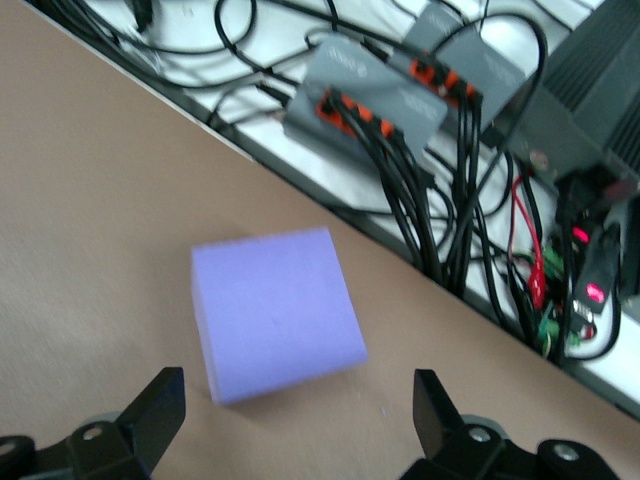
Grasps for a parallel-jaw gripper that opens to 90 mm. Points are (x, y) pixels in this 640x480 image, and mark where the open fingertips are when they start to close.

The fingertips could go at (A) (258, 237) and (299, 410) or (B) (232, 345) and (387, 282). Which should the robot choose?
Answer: A

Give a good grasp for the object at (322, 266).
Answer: [[240, 237], [301, 413]]

